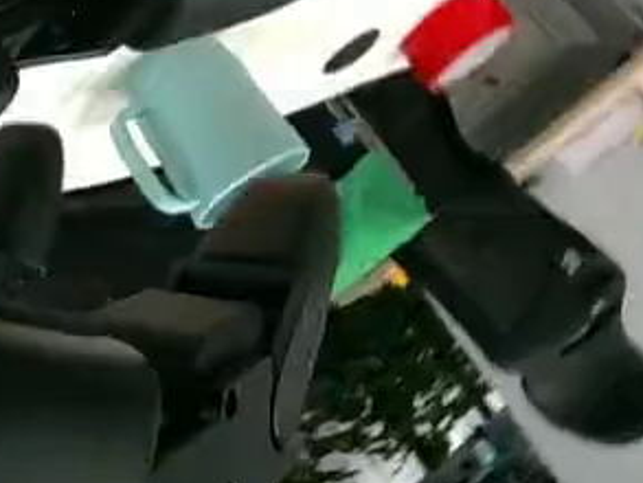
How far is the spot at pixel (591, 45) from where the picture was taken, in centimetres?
204.1 centimetres

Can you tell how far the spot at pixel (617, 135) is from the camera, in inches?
84.3 inches

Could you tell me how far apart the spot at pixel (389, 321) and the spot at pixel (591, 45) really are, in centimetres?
337.9 centimetres

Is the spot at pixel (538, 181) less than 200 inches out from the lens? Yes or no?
Yes

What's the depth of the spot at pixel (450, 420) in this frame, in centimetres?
525.9 centimetres

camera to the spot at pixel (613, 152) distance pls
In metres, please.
2.269 metres

